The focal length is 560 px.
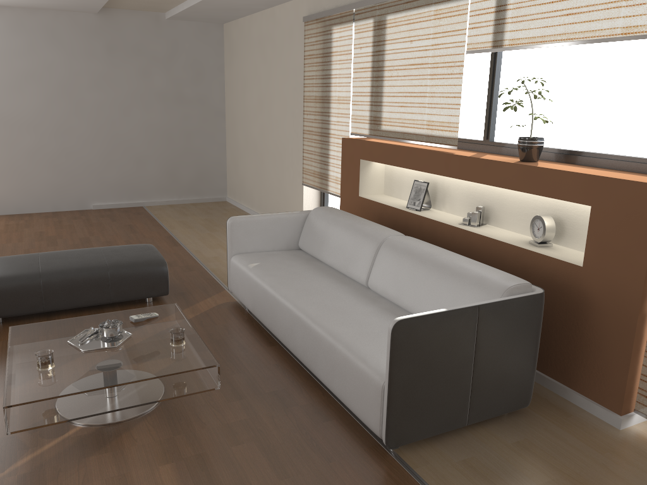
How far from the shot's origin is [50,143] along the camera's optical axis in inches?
284

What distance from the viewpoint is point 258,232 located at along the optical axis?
14.1ft

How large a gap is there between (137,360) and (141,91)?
18.9 feet

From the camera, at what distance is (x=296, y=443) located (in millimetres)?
2571

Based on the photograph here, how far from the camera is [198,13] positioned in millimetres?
6898

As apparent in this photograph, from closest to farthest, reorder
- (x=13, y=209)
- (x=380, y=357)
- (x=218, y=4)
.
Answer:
1. (x=380, y=357)
2. (x=218, y=4)
3. (x=13, y=209)

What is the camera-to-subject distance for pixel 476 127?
155 inches

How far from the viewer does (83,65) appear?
718cm

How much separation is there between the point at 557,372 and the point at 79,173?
6.51 meters

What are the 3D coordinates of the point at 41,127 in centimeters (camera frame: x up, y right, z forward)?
(147, -359, 712)

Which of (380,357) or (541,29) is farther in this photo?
(541,29)

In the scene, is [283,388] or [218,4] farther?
[218,4]

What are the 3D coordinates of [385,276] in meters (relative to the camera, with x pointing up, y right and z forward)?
(-0.20, 0.37, 3.39)

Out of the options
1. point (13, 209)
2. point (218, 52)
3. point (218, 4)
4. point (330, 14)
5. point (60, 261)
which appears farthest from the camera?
point (218, 52)

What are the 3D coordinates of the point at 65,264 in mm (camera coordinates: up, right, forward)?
(-160, -1836, 3986)

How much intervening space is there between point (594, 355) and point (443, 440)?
3.01 ft

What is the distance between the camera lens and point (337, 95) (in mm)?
5122

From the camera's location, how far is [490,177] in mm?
3374

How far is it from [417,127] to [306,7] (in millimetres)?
2244

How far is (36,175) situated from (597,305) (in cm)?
683

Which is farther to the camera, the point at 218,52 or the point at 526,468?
the point at 218,52

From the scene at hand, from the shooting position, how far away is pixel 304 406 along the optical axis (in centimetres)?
288

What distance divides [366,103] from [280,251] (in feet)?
4.78
